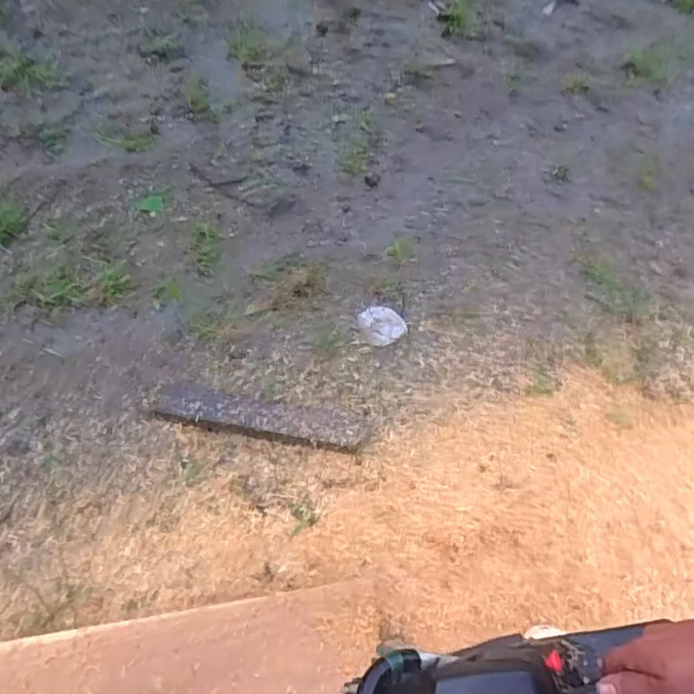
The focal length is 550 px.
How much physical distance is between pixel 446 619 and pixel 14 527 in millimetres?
956

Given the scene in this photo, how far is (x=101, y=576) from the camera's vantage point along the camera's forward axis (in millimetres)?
1183

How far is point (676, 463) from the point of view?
1527 mm

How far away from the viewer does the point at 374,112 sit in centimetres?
221.3

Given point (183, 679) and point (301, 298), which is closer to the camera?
point (183, 679)

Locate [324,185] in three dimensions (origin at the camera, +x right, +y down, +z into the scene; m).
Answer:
(-0.079, -0.565, 1.923)

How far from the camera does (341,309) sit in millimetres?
1641

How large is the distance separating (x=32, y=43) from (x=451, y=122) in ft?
5.71

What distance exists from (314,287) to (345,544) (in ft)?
2.47

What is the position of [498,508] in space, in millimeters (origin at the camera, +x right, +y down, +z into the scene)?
(367, 391, 1337)

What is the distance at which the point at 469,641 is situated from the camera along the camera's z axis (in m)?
1.14

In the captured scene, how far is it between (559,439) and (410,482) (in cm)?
44.4

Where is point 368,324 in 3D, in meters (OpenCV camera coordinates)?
(0.063, -0.066, 1.619)

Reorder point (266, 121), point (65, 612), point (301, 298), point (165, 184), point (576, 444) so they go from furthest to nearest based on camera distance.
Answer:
point (266, 121), point (165, 184), point (301, 298), point (576, 444), point (65, 612)

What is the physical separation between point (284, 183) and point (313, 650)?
4.715 ft

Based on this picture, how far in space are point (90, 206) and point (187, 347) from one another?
2.111ft

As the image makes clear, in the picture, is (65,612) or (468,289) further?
(468,289)

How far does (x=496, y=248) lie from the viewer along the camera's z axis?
6.107 feet

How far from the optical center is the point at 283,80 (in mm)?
2265

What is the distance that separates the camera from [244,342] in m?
1.54

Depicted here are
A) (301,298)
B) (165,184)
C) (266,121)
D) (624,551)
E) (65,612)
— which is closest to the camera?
(65,612)

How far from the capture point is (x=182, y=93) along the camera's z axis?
2110 mm

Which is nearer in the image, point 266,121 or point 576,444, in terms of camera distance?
point 576,444
